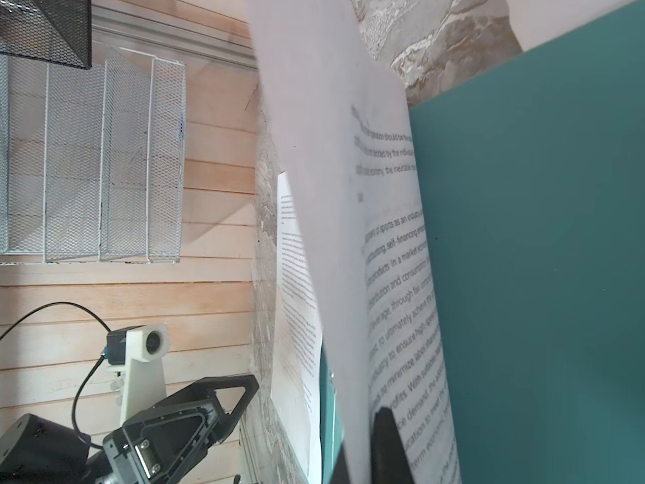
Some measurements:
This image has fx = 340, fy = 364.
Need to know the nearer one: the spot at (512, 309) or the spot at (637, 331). spot at (637, 331)
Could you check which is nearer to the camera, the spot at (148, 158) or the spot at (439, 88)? spot at (439, 88)
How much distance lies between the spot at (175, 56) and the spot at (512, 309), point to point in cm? 77.4
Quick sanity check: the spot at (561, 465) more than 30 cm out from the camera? no
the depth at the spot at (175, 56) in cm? 70.4
